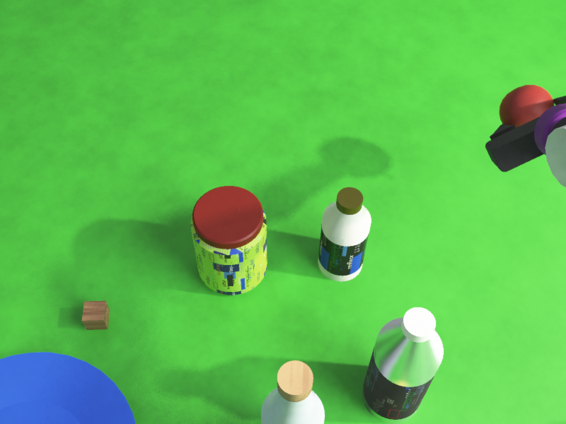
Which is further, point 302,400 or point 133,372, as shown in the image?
point 133,372

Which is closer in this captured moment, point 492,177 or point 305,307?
point 305,307

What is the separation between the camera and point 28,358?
816mm

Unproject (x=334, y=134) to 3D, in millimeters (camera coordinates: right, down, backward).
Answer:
(76, -115, -1036)

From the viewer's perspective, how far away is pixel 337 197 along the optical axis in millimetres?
794

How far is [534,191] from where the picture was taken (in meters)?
0.980

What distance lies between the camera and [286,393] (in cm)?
57.6

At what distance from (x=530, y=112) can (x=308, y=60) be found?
420 mm

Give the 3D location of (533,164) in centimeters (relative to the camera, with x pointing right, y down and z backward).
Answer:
(36.1, -6.9, -100.8)

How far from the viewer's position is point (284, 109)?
1063 millimetres

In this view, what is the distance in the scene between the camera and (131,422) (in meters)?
0.774

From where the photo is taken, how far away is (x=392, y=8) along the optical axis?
120.0 centimetres

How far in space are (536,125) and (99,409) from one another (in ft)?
1.828

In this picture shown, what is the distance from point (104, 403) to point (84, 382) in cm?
3.5

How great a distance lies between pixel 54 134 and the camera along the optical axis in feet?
3.381

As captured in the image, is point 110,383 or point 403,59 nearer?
point 110,383

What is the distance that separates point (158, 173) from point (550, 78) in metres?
0.631
